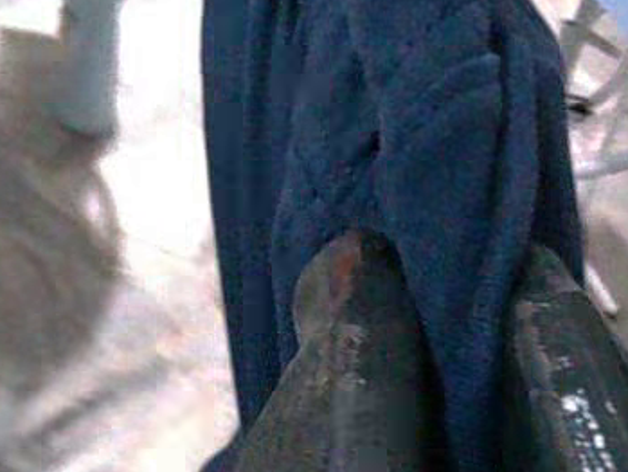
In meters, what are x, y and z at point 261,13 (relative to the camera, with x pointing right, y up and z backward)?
(-0.010, 0.045, -0.150)

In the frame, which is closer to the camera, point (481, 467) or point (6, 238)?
point (481, 467)

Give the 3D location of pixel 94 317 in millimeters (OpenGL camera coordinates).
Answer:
(-294, -111, -1017)

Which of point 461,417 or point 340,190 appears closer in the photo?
point 461,417

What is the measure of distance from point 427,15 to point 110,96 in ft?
3.661

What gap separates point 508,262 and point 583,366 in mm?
14

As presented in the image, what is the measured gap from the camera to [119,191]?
3.722ft

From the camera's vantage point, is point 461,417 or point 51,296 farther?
point 51,296

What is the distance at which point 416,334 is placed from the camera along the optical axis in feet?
0.217

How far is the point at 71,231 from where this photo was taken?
42.17 inches

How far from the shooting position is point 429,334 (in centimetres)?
6.7

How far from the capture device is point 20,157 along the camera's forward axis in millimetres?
1102

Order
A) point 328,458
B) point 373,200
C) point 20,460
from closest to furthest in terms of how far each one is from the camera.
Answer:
point 328,458 < point 373,200 < point 20,460

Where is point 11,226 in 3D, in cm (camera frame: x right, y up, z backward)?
(-41.1, 1.3, -104.1)

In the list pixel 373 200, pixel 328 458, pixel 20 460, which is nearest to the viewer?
pixel 328 458

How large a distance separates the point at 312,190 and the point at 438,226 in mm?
36

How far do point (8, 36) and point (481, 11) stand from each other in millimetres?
1265

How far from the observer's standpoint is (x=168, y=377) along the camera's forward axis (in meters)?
1.011

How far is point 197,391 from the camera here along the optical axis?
3.333ft

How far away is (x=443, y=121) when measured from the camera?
2.93 inches

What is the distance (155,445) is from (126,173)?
0.425 metres

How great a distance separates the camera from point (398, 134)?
0.077 metres

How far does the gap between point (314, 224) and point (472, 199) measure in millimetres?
35
